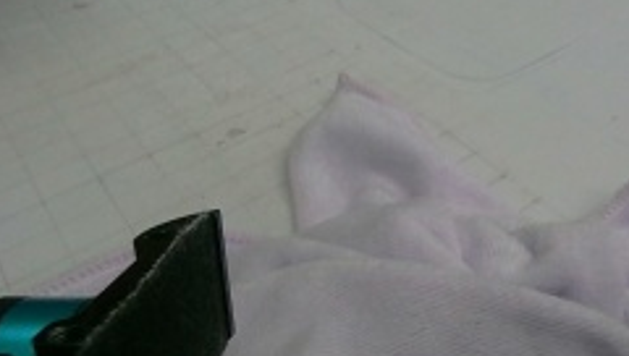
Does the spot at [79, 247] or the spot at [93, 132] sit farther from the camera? That's the spot at [93, 132].
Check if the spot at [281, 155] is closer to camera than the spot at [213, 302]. No
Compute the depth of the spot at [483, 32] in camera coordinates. Looks like 33.3 centimeters.
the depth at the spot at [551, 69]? Looks like 29.8 centimeters.
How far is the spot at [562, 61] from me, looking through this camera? 30.2 centimeters, roughly.
